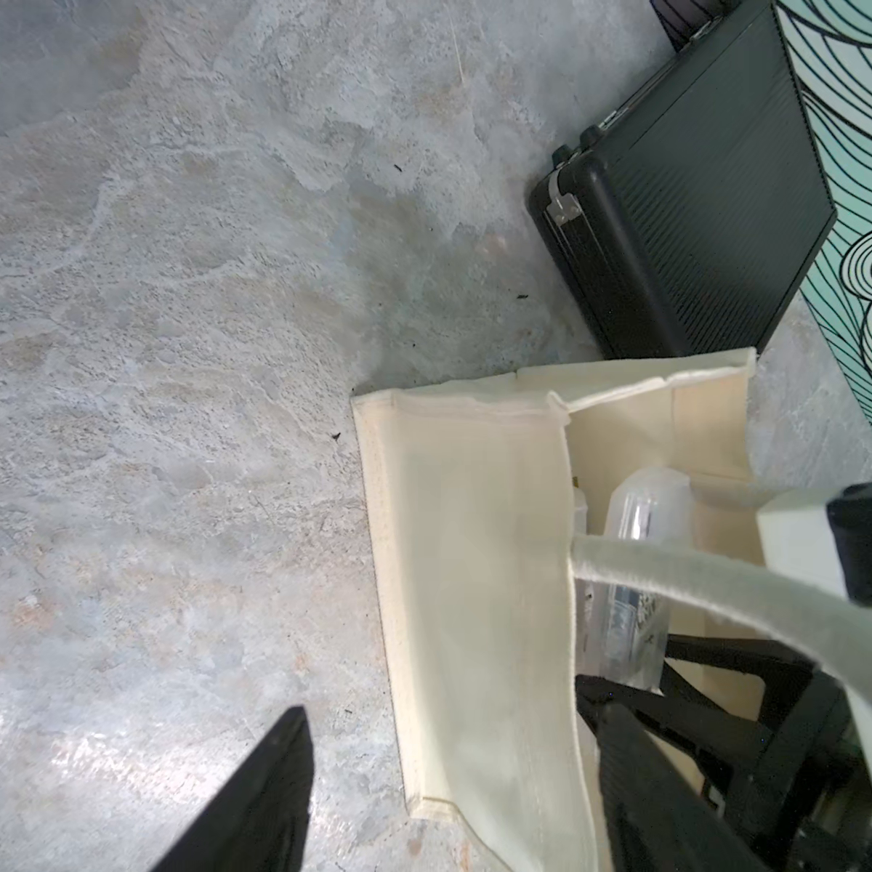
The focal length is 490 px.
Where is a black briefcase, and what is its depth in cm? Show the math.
Location: (684, 210)
Endpoints: (640, 89), (770, 334)
Span in pixels = √((770 − 640)² + (334 − 89)²) = 277 px
Actual span ≈ 20.7 cm
Depth = focal length × actual span / span in pixels = 490 × 20.7 / 277 = 36.6 cm
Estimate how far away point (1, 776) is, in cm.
19.6
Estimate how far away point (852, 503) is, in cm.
14.6
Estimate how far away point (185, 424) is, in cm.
23.1
